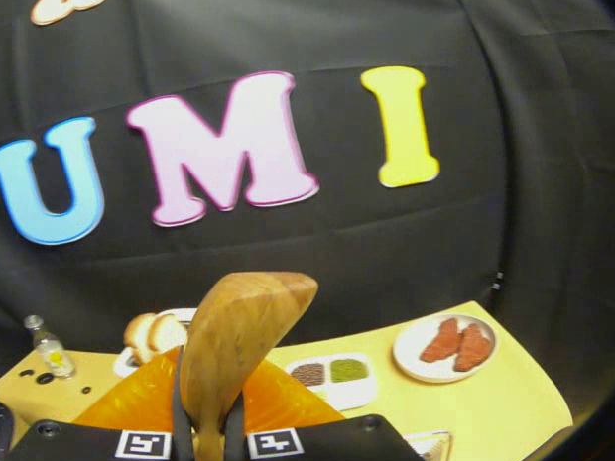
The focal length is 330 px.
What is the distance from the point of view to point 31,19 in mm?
382

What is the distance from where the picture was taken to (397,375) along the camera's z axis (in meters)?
0.510

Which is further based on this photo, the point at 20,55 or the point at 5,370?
the point at 5,370

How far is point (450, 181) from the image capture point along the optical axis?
2.469ft

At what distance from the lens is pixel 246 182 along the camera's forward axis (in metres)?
0.635

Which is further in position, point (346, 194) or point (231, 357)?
point (346, 194)

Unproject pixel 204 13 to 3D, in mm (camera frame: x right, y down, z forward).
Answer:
(-181, -542, 520)

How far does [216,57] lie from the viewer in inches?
21.84

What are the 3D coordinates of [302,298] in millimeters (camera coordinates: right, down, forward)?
(-1, 22, 90)

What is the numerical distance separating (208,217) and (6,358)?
0.818 metres

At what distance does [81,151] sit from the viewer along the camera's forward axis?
0.533m

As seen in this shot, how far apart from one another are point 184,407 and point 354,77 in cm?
72.8

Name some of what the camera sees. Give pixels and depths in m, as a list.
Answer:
- divided dish (332, 375): 0.528 m
- spoon (242, 329): 0.083 m

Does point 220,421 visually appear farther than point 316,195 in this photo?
No

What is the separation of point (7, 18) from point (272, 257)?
0.992 m

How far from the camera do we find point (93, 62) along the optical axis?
0.486 metres

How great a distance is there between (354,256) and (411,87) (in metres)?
0.470

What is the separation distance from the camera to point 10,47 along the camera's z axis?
0.381 m
